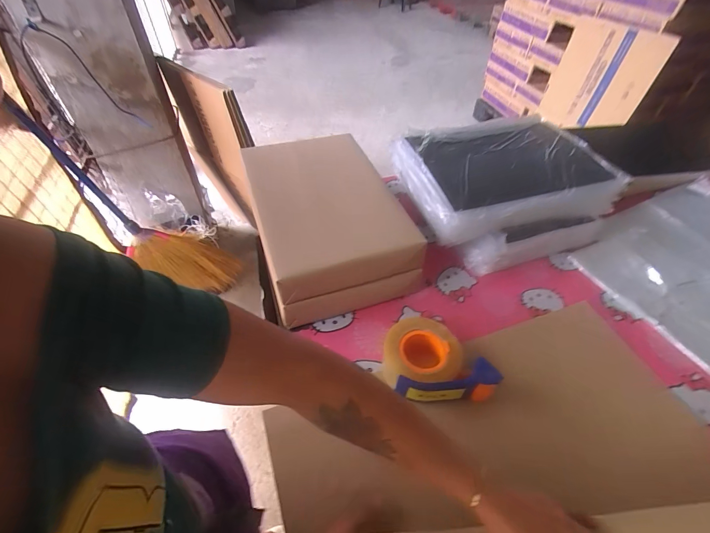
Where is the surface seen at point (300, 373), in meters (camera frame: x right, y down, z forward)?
(-0.052, 0.102, 0.329)

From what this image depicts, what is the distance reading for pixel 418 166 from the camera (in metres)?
0.753

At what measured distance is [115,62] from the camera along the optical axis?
45.40 inches

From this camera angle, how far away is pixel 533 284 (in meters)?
0.705

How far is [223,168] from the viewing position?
5.360ft

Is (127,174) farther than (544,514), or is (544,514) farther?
(127,174)

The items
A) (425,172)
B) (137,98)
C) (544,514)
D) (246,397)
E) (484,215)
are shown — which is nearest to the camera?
(246,397)

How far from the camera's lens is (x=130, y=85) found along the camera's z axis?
121.7 cm

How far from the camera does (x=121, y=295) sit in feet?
0.743

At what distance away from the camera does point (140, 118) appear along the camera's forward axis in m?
1.296

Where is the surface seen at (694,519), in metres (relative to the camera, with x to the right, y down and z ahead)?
(0.400, 0.297, 0.408)

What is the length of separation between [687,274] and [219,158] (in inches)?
64.99

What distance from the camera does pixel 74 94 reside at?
3.910ft

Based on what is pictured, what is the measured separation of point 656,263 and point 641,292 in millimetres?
98

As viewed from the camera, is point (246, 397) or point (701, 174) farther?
point (701, 174)

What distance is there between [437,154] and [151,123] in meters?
1.116

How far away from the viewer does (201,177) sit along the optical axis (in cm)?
234.8

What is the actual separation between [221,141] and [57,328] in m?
1.434

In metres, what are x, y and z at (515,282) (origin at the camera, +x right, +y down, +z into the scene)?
(0.328, 0.032, 0.705)

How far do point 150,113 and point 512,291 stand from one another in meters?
1.392

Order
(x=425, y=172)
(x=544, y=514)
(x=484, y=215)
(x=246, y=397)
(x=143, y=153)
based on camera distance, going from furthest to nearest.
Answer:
1. (x=143, y=153)
2. (x=425, y=172)
3. (x=484, y=215)
4. (x=544, y=514)
5. (x=246, y=397)

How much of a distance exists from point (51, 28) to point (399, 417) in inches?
58.03
